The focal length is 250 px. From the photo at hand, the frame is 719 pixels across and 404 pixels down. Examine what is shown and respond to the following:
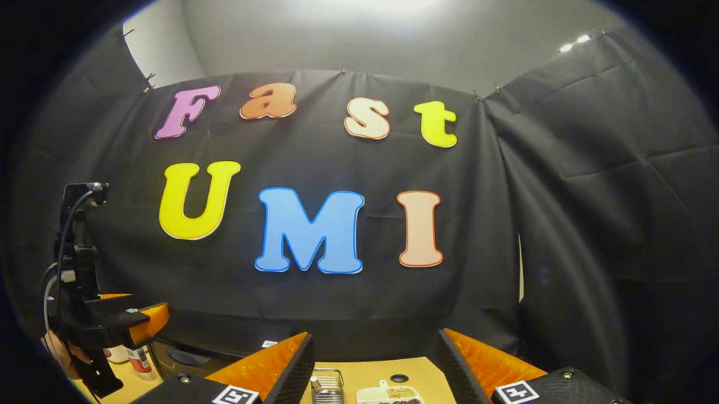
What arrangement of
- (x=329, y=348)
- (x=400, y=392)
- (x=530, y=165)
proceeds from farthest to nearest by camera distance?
(x=530, y=165), (x=329, y=348), (x=400, y=392)

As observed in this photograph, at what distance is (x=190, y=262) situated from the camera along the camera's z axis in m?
0.651

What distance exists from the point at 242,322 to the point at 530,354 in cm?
107.6

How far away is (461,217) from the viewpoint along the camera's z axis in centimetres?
85.5

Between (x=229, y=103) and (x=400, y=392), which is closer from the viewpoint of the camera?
(x=400, y=392)

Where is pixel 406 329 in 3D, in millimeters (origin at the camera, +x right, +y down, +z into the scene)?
(154, 478, 692)

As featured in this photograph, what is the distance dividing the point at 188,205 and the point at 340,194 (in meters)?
0.547

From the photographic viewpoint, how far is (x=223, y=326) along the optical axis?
1.988 ft

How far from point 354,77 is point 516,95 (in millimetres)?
795

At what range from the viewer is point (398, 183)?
0.861 metres

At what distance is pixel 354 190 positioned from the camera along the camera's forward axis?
82.1 cm

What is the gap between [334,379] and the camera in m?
0.408

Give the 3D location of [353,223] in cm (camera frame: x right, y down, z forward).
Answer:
(-2.1, 7.9, 78.2)

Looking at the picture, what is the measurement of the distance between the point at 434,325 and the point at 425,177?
0.615 m

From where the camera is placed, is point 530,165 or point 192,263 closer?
point 192,263

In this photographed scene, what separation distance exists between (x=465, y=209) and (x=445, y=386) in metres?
0.700

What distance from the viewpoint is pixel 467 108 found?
1.082 metres

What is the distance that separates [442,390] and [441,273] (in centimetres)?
46.0

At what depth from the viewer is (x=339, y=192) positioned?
80.9 centimetres

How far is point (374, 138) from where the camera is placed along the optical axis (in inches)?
35.70

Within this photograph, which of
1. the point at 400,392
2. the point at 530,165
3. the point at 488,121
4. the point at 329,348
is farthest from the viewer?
the point at 488,121

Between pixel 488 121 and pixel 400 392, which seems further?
pixel 488 121

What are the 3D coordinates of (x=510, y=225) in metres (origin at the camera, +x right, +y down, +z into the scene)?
(0.592, 0.085, 0.822)
